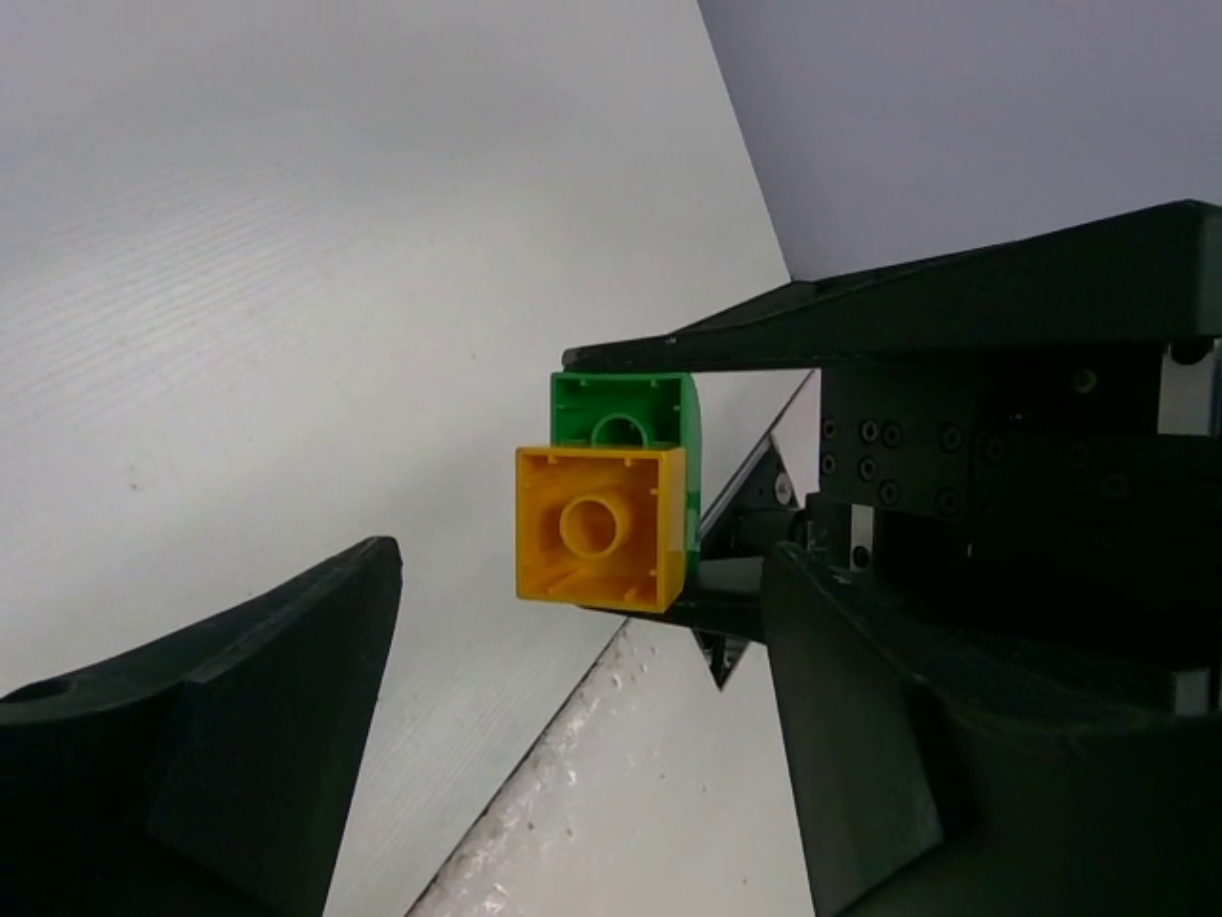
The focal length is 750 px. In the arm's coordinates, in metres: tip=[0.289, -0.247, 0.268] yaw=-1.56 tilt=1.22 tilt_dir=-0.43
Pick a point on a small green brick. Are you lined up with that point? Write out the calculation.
Small green brick: pixel (600, 409)
Where the gripper would land if lowered straight down: (572, 555)
Offset right in the image ≈ 0.012 m
Offset up in the image ≈ 0.033 m
Image right, in the arm's axes = (cos(yaw), sin(yaw)) = (cos(-1.56), sin(-1.56)) = (0.011, -1.000)
Image up, in the arm's axes = (-sin(yaw), cos(yaw)) = (1.000, 0.011)
Move = offset right × image right + offset up × image up = 0.012 × (0.011, -1.000) + 0.033 × (1.000, 0.011) = (0.033, -0.012) m
Goal = tip + move = (0.289, -0.247) + (0.033, -0.012) = (0.322, -0.259) m
Distance to move = √(0.033² + (-0.012)²) = 0.035 m
Lined up (within 0.02 m)? 0.035 ≥ 0.02, so no
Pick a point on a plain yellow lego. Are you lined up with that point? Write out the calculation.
Plain yellow lego: pixel (600, 511)
Where the gripper would land if lowered straight down: (572, 555)
Offset right in the image ≈ 0.005 m
Offset up in the image ≈ 0.009 m
Image right, in the arm's axes = (cos(yaw), sin(yaw)) = (cos(-1.56), sin(-1.56)) = (0.011, -1.000)
Image up, in the arm's axes = (-sin(yaw), cos(yaw)) = (1.000, 0.011)
Move = offset right × image right + offset up × image up = 0.005 × (0.011, -1.000) + 0.009 × (1.000, 0.011) = (0.009, -0.005) m
Goal = tip + move = (0.289, -0.247) + (0.009, -0.005) = (0.298, -0.252) m
Distance to move = √(0.009² + (-0.005)²) = 0.010 m
Lined up (within 0.02 m)? 0.010 < 0.02, so yes
